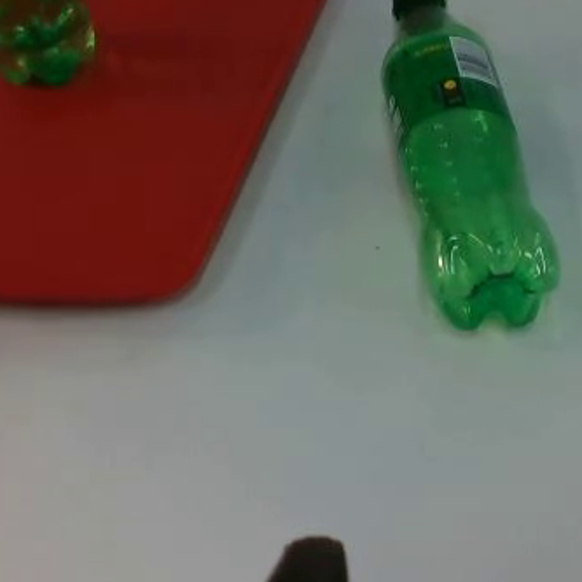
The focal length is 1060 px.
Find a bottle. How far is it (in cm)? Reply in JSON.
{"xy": [488, 249], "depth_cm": 46.6}
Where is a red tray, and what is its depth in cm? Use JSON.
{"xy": [88, 191], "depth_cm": 55.9}
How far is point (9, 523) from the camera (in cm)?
43.8
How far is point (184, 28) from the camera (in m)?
0.65
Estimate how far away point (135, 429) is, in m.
0.47
